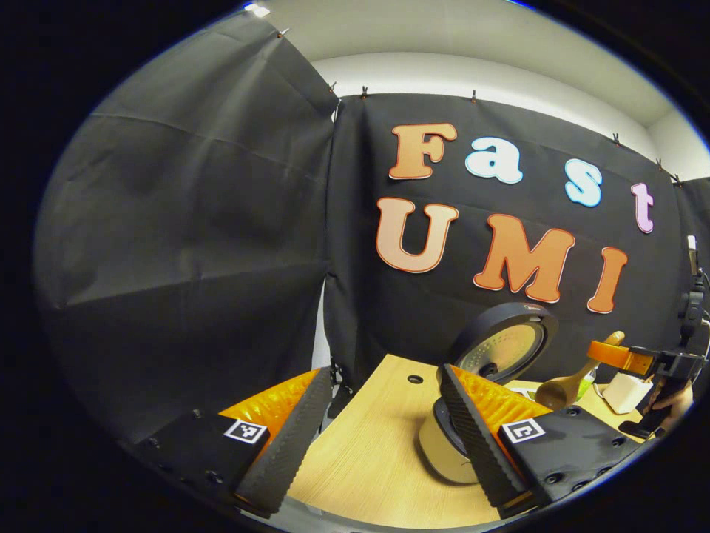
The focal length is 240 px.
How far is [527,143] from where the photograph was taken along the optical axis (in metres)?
0.655

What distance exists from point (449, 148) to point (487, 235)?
1.459 ft

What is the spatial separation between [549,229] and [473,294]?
0.422 meters

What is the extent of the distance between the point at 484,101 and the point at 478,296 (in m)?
1.029

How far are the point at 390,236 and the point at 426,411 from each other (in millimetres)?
744

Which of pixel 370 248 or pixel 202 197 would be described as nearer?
pixel 202 197

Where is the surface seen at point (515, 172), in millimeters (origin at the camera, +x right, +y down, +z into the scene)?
(614, -431, 700)

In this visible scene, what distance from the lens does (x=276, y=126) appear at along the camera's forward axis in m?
0.649

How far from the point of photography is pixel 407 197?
2.967ft

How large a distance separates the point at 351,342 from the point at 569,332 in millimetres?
1029

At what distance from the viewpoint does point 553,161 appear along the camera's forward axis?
2.008 feet

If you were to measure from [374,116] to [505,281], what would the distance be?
1.022 metres

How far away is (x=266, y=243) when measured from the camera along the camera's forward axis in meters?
0.721

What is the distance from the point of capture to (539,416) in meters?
0.054

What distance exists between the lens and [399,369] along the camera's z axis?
0.788 m

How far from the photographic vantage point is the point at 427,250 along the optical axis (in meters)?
0.883

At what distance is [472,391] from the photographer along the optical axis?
0.098m

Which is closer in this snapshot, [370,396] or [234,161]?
[234,161]

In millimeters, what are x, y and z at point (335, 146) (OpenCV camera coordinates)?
(-111, -656, 1003)

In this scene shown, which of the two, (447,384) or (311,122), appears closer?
(447,384)

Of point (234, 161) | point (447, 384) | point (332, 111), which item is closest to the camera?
point (447, 384)

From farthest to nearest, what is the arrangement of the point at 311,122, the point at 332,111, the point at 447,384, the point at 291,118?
the point at 332,111 > the point at 311,122 > the point at 291,118 > the point at 447,384

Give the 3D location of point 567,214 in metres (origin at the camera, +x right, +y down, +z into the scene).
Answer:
(0.806, -0.238, 0.610)
